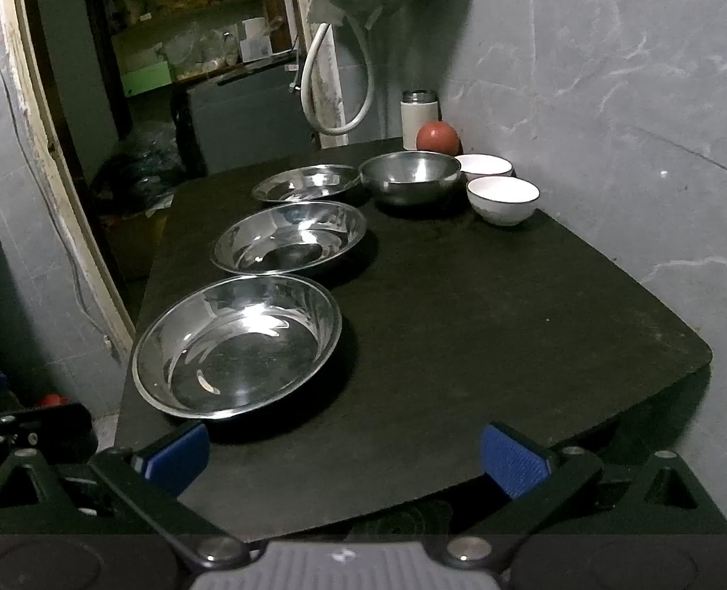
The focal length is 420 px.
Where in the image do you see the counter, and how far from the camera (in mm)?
(512,326), 334 mm

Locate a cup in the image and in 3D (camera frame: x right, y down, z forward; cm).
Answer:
(419, 114), at (9.8, -31.6, 69.6)

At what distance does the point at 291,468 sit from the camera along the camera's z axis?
9.70 inches

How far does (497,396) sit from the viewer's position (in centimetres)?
27.7

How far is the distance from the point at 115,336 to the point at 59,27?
1.616 m

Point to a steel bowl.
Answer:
(410,177)

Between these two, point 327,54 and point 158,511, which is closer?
point 158,511

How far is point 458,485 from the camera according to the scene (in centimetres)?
22.7

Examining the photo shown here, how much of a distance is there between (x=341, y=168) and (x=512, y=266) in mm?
321

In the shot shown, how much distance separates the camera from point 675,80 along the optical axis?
252 millimetres

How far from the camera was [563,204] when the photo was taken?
46.7cm

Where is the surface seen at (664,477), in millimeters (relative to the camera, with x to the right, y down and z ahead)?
(66, 38, 69)

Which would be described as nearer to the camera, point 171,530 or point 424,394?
point 171,530

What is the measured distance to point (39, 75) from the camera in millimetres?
744

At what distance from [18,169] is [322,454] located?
109.6 cm

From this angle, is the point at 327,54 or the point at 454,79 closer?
the point at 454,79

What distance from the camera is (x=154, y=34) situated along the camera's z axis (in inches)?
65.77

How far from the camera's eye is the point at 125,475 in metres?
0.070

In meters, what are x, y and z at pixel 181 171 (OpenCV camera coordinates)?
(-0.827, -0.578, 1.772)

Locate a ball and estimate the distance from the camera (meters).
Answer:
(438, 138), 0.648 meters

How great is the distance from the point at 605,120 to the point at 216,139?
121.6 centimetres
